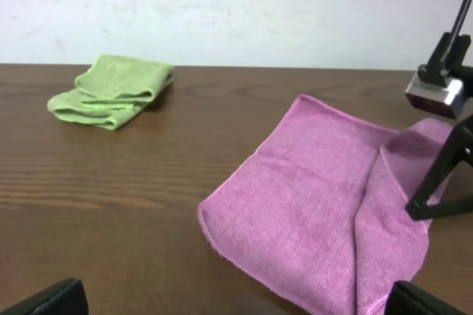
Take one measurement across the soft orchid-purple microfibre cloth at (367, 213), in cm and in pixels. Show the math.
Physical size ~ 21.0 cm
Endpoints: (263, 143), (425, 252)
Size in the image = sqrt((425 - 263)**2 + (252 - 143)**2) = 195 px
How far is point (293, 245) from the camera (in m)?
0.295
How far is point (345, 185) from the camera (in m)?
0.359
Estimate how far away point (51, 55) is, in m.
0.590
